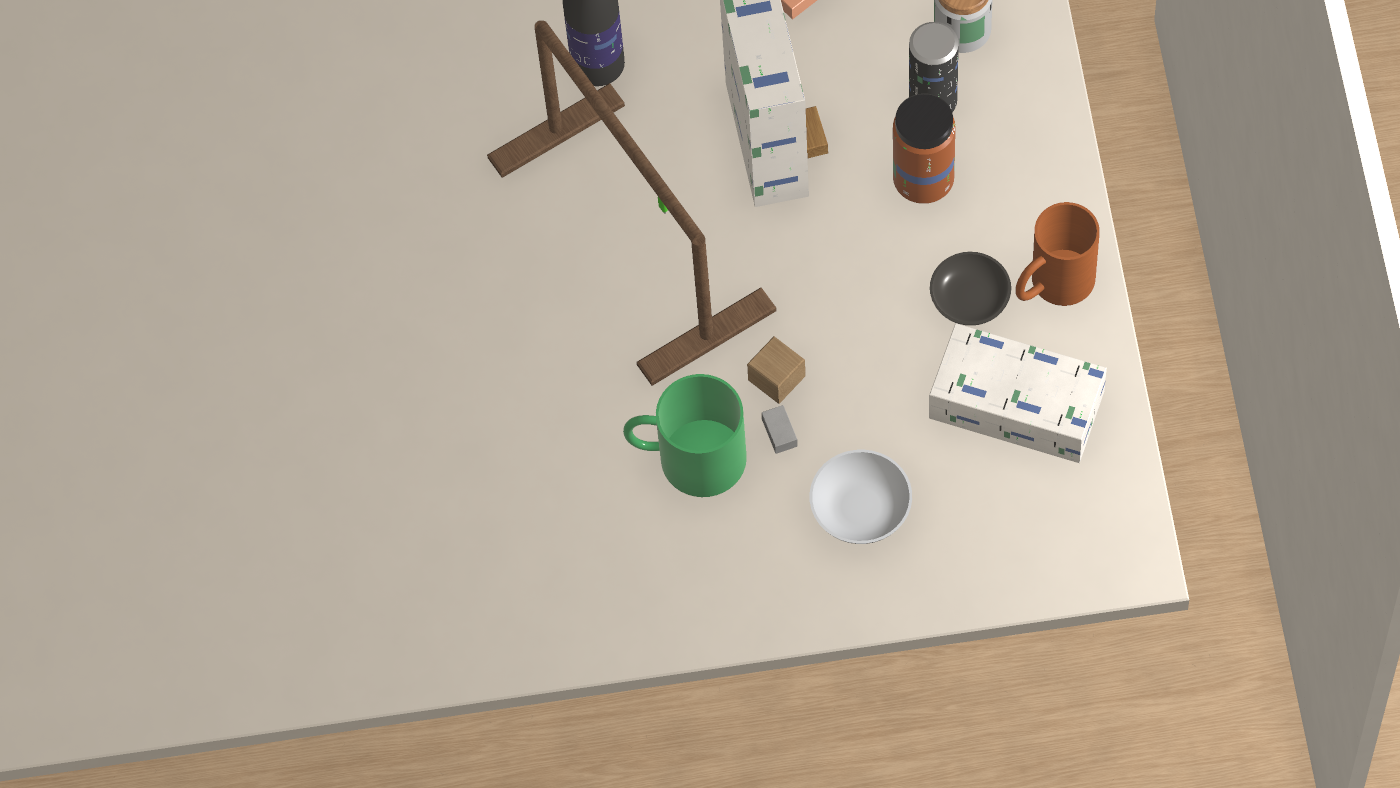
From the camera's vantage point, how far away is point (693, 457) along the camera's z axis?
184.56 inches

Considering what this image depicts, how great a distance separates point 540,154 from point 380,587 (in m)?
0.536

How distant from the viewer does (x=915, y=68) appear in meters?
4.868

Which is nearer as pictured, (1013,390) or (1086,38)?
(1013,390)

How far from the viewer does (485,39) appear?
16.493 ft

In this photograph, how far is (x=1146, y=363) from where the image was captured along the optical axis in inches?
227.66

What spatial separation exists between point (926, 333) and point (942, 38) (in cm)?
31.7

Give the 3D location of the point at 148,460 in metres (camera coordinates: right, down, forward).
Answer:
(-0.589, 0.071, 4.823)

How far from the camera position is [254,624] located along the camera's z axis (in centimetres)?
473.7

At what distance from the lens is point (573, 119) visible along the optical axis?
496.5 cm

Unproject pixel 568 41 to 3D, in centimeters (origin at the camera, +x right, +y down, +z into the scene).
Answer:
(-14.4, -38.6, 494.4)

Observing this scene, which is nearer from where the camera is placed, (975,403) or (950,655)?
(975,403)

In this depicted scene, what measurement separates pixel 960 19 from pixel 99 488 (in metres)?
1.061

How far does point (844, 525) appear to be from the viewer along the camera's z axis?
4.753 meters

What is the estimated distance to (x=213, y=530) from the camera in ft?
15.697

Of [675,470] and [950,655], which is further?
[950,655]

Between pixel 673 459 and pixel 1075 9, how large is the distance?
4.961 feet
